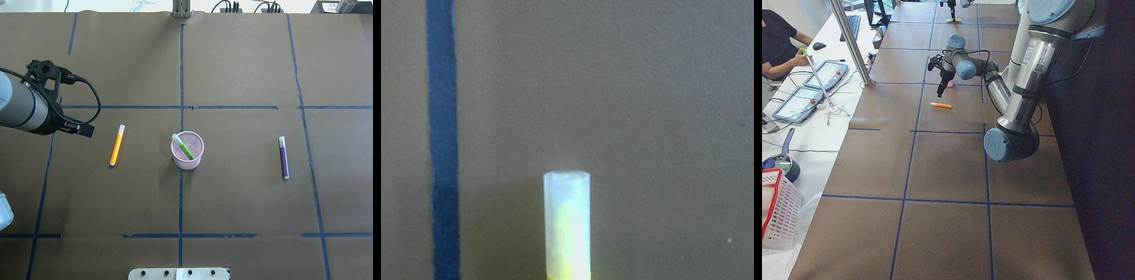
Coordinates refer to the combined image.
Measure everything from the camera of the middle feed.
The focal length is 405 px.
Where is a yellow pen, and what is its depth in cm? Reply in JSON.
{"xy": [567, 262], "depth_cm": 13.8}
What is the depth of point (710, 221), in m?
0.148
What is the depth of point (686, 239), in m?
0.149
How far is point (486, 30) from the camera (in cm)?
13.8
